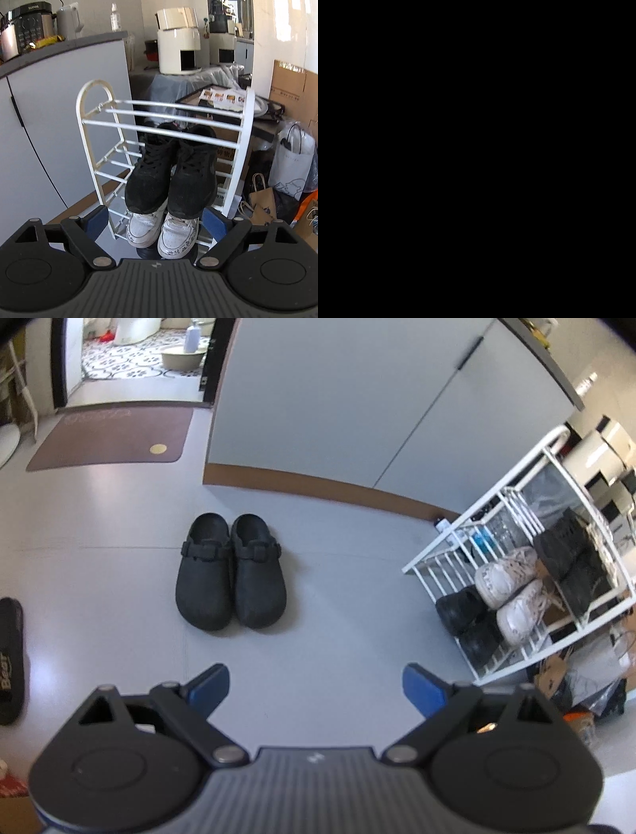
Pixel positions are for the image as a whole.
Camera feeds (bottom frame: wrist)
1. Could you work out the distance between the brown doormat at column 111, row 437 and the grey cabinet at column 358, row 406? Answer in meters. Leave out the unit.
0.80
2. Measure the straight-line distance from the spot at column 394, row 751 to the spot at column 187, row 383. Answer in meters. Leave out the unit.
1.48
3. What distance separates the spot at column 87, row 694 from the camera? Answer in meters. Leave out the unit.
0.41
